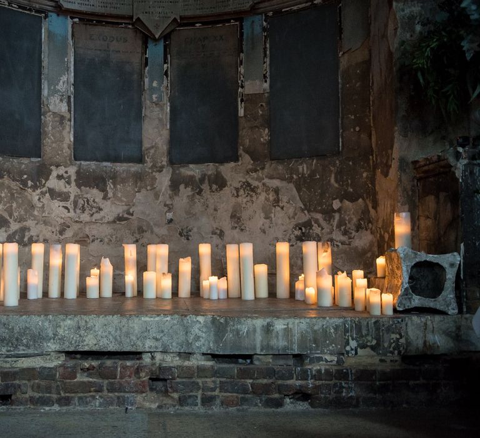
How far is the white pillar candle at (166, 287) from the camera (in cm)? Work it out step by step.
Opposite edges: (166, 272), (166, 299)
True size ≈ 19.2 cm
Apparent size = 299 − 272 = 27 px
Focal length ≈ 550 px
Distance from the camera = focal length × true size ÷ apparent size = 550 × 19.2 ÷ 27 = 391.1 cm
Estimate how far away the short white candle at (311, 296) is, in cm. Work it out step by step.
Opposite edges: (310, 286), (310, 304)
True size ≈ 12.1 cm
Apparent size = 304 − 286 = 18 px
Distance from the camera = focal length × true size ÷ apparent size = 550 × 12.1 ÷ 18 = 369.7 cm
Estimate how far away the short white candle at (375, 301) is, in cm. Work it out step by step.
Opposite edges: (374, 288), (374, 315)
True size ≈ 15.8 cm
Apparent size = 315 − 288 = 27 px
Distance from the camera = focal length × true size ÷ apparent size = 550 × 15.8 ÷ 27 = 321.9 cm
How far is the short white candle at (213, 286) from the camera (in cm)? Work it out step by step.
Opposite edges: (213, 276), (213, 299)
True size ≈ 17.7 cm
Apparent size = 299 − 276 = 23 px
Distance from the camera = focal length × true size ÷ apparent size = 550 × 17.7 ÷ 23 = 423.3 cm
